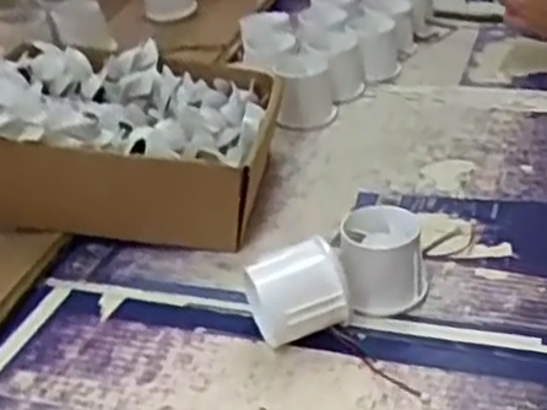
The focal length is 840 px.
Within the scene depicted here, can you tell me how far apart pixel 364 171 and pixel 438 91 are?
16.2cm

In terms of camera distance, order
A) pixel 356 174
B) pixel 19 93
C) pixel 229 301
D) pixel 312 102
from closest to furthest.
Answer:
pixel 229 301 → pixel 19 93 → pixel 356 174 → pixel 312 102

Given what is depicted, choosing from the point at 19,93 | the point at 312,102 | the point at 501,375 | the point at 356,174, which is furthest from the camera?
the point at 312,102

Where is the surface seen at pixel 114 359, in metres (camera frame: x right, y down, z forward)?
(-0.094, 0.092, 0.516)

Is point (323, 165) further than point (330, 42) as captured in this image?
No

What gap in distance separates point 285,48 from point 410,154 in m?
0.201

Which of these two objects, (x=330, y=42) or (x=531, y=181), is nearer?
(x=531, y=181)

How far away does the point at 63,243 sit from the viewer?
23.84 inches

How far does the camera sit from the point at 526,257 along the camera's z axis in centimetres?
57.0

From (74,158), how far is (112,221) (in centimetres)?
5.3

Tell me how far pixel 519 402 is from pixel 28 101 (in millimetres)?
396

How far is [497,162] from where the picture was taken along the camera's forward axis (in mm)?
689

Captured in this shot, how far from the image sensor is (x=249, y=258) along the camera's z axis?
600 mm

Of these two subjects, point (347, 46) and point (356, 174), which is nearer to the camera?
point (356, 174)

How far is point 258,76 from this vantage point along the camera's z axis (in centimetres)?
72.1

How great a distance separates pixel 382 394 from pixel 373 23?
496mm

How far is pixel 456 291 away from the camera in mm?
544

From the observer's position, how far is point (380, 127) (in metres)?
0.757

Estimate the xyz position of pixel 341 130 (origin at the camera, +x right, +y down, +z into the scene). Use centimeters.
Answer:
(6.2, -6.7, 76.4)

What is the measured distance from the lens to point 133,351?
520 mm

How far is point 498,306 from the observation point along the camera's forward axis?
1.715 ft

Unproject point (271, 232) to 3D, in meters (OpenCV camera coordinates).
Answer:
(-0.001, 0.021, 0.634)

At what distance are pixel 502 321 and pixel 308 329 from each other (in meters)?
0.122
